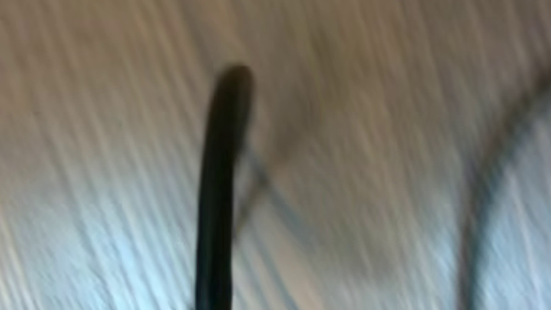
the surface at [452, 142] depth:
156 millimeters
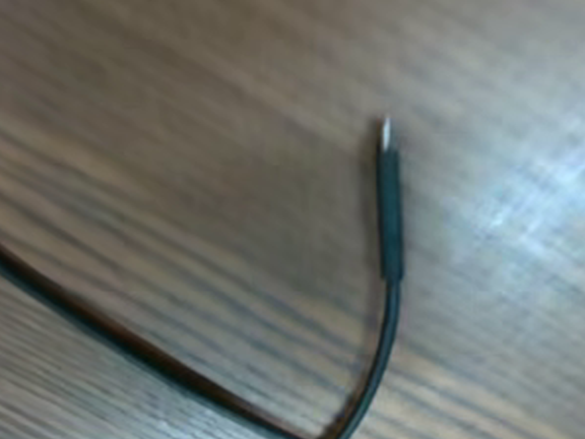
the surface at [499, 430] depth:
182 millimeters
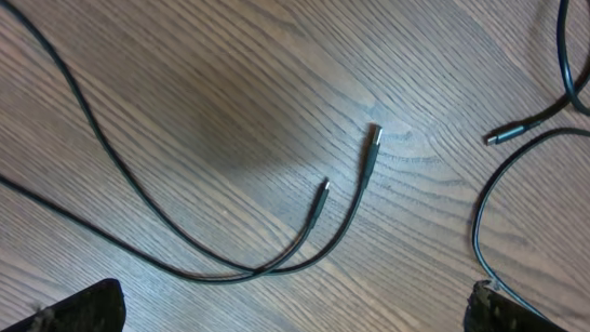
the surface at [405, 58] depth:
264 millimeters
